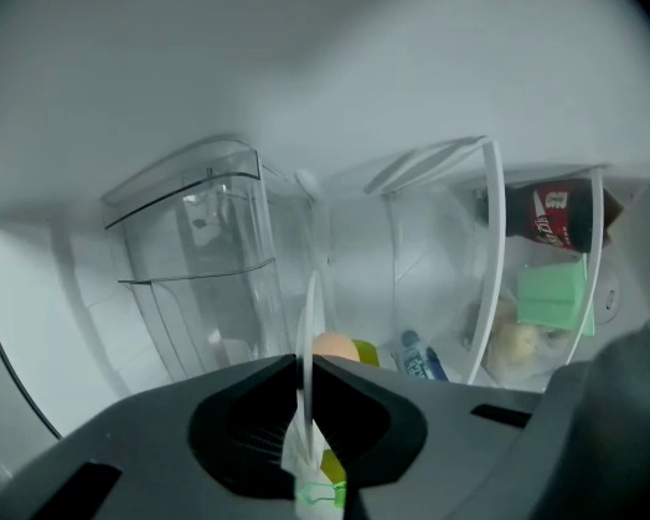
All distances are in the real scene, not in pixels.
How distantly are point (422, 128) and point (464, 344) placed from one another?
53.0 centimetres

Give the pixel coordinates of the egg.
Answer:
[336, 346]

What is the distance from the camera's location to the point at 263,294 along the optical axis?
11.4 cm

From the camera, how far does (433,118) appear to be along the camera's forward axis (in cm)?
8.8

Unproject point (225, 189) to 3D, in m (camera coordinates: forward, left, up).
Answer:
(0.089, 0.053, 0.039)

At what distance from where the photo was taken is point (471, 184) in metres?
0.317

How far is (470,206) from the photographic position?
14.21 inches

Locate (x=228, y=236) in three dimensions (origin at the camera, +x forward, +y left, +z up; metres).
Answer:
(0.096, 0.054, 0.014)

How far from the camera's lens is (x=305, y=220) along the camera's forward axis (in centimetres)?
36.4

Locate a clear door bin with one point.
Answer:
[202, 257]

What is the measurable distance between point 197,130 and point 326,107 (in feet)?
0.202

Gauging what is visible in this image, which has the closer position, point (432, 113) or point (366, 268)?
point (432, 113)

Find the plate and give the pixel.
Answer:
(309, 319)

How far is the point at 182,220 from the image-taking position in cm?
9.1

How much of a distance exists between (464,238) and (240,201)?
0.460 meters

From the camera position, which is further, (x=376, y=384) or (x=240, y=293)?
(x=240, y=293)

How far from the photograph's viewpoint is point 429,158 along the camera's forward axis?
0.156 meters

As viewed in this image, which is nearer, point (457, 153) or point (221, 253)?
point (221, 253)

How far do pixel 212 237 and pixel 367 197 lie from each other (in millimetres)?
337

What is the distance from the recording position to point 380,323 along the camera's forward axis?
43.5 cm
